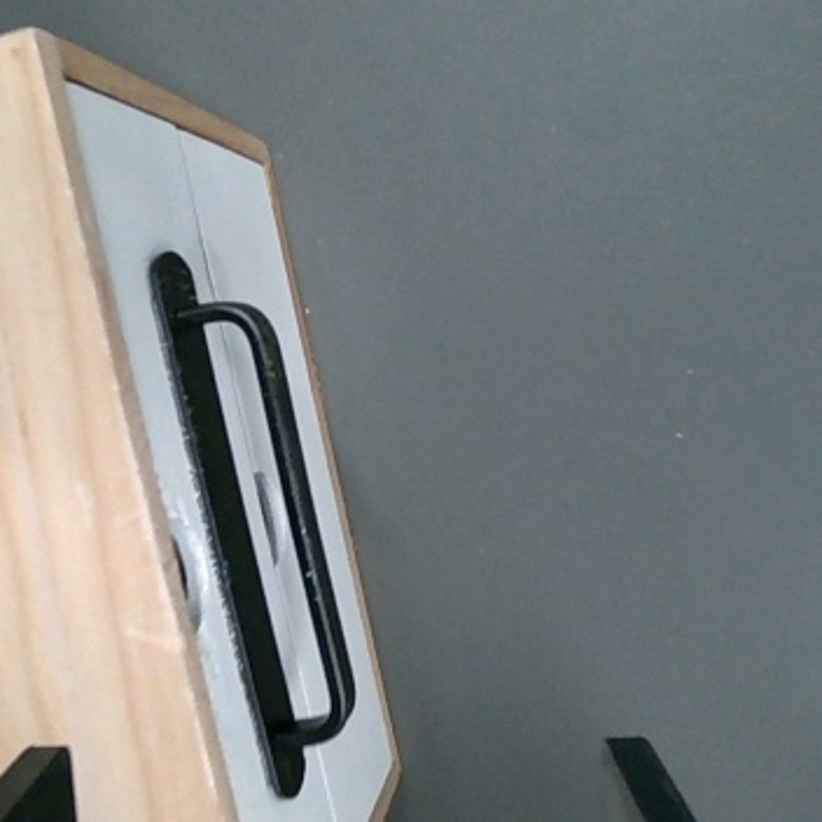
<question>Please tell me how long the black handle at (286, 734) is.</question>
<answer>166 mm</answer>
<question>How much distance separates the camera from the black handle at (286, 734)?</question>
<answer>334 mm</answer>
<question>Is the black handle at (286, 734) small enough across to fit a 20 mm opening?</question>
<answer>no</answer>
